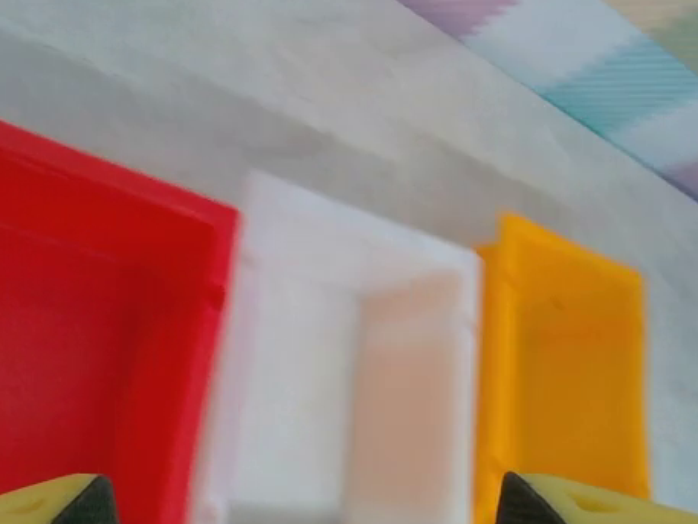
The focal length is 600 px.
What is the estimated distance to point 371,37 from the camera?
38.7 cm

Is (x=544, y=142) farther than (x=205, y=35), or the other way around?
(x=544, y=142)

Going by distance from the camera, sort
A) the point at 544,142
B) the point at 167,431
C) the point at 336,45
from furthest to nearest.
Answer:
1. the point at 544,142
2. the point at 336,45
3. the point at 167,431

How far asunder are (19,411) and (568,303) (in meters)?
0.307

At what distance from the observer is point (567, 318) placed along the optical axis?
38.6 centimetres

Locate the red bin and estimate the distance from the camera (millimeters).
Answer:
(6, 324), 231 millimeters

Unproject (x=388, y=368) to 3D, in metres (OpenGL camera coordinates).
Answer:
(0.020, -0.054, -0.306)

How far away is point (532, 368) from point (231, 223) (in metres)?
0.255

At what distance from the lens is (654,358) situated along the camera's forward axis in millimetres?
498

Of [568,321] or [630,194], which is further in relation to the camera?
[630,194]

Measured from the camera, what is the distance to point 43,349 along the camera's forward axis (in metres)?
0.236

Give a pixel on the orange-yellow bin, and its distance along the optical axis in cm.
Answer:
[564,370], 37.8 cm

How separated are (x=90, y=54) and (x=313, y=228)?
141 mm

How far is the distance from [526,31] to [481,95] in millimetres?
52

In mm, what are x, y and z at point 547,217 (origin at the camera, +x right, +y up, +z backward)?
(145, 32, -454)

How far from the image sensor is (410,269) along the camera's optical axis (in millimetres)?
283

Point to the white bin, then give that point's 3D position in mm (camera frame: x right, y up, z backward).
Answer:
[342,370], at (-4, -58, -319)

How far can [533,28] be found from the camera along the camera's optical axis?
429 millimetres

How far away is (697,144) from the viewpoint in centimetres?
53.6

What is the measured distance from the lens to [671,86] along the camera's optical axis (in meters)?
0.470
